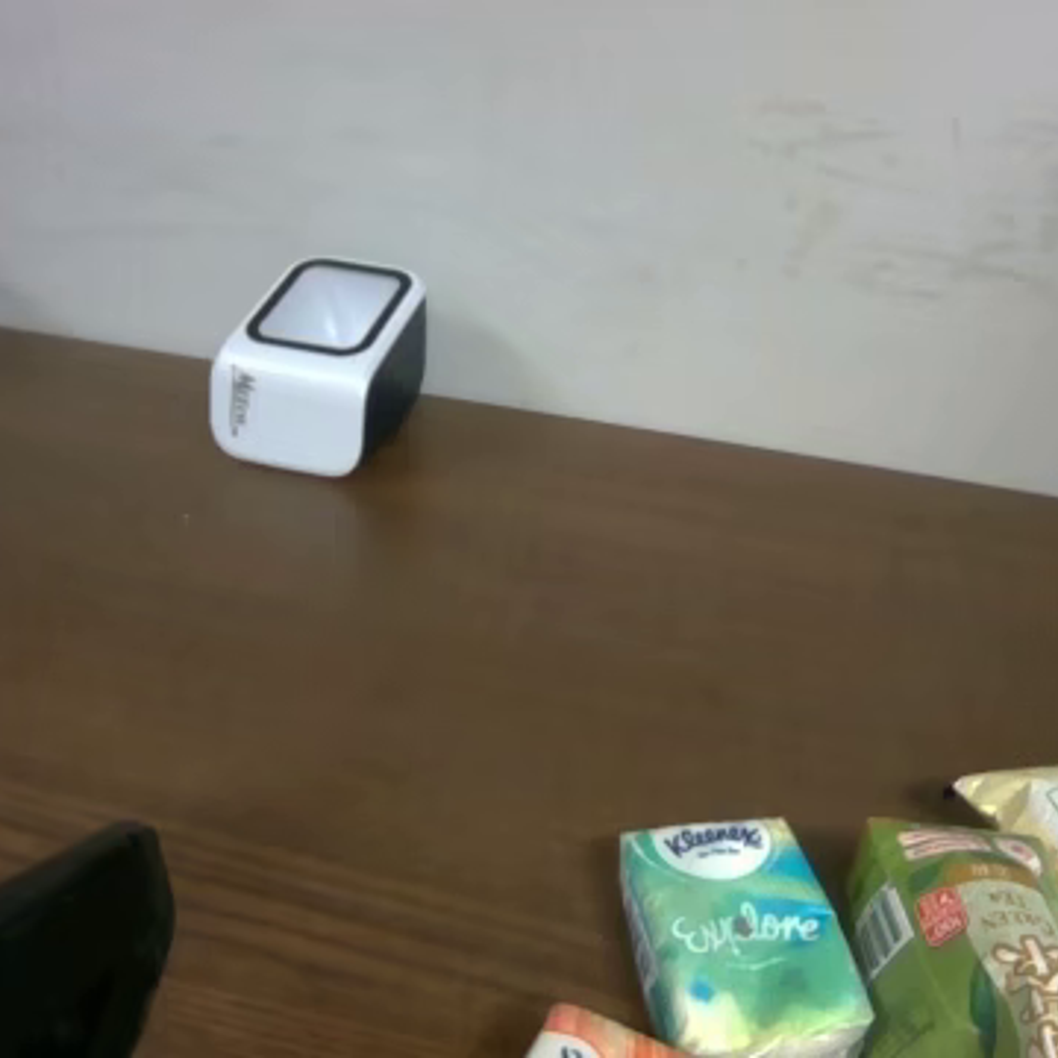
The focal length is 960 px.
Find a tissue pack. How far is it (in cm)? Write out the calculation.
Location: (724, 938)
Edge pixels: (634, 950), (845, 934)
Size in the image = √((845 − 634)² + (950 − 934)²) = 212 px
Physical size ≈ 5.9 cm
Distance = focal length × physical size / size in the image = 960 × 5.9 / 212 = 26.7 cm
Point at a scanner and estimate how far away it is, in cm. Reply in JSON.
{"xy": [324, 365], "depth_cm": 50.9}
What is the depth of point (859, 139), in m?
0.538
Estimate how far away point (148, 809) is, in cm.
31.6
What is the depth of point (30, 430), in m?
0.545
